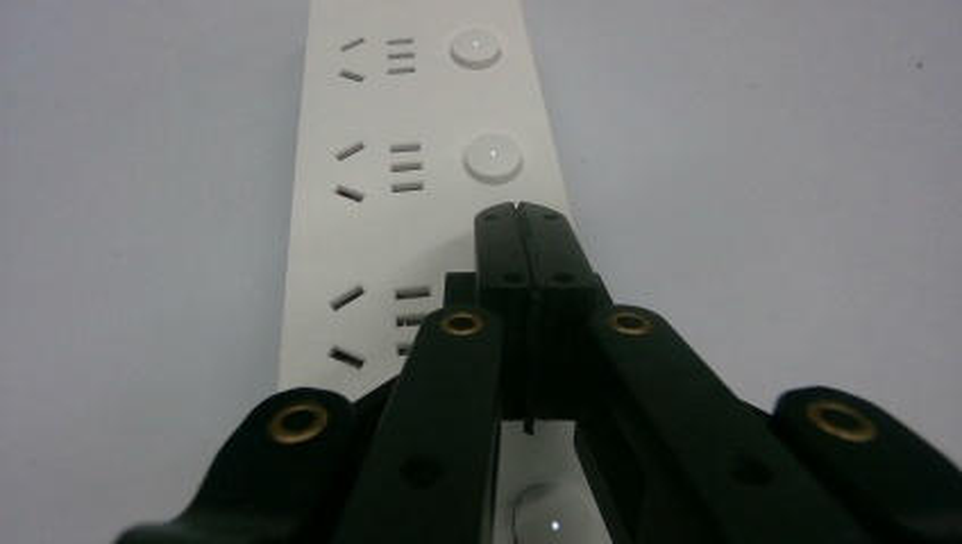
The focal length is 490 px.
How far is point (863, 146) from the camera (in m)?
0.171
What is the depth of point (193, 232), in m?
0.153
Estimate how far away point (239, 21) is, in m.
0.202
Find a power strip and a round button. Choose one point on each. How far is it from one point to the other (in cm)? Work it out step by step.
Power strip: pixel (425, 146), depth ≈ 12.8 cm
Round button: pixel (475, 46), depth ≈ 14.3 cm
Difference across the image ≈ 3.5 cm
Depth difference = 14.3 - 12.8 = 1.5 cm
Straight-line distance = √(difference across the image² + depth difference²) = √(3.5² + 1.5²) = 3.8 cm
